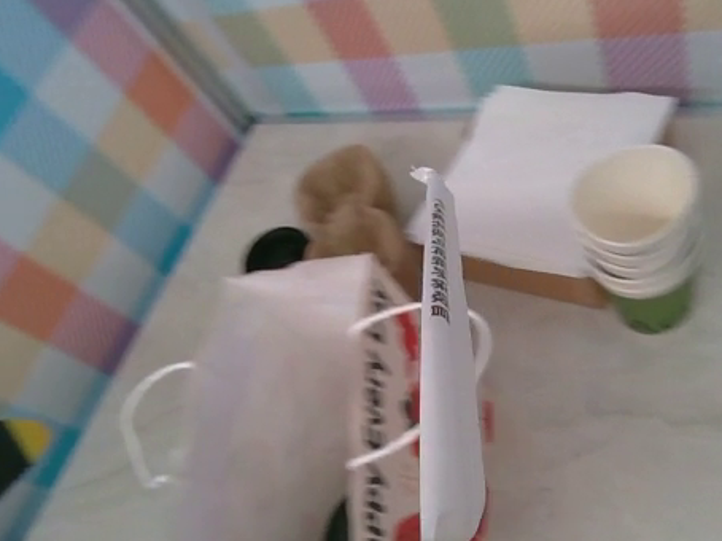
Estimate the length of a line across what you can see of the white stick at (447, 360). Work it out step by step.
True size: about 1.1 cm
Edges: (420, 361), (474, 360)
Size in the image = sqrt((474 - 420)^2 + (361 - 360)^2) = 54 px
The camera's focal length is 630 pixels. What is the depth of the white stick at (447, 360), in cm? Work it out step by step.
Depth = focal length * true size / size in the image = 630 * 1.1 / 54 = 12.8 cm
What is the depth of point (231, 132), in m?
1.03
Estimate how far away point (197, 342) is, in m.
0.82
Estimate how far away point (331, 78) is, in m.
0.87
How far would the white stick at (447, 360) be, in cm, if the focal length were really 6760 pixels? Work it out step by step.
Depth = focal length * true size / size in the image = 6760 * 1.1 / 54 = 137.7 cm
